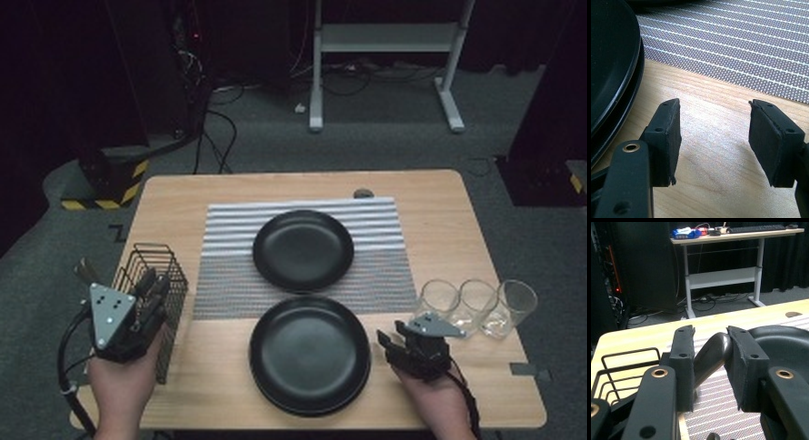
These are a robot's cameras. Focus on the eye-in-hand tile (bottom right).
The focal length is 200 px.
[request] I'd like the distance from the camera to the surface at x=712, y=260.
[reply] ~1.98 m
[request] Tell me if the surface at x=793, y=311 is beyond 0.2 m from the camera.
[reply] yes
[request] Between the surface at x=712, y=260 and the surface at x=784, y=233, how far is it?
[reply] ~0.73 m
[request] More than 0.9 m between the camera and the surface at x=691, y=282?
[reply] yes
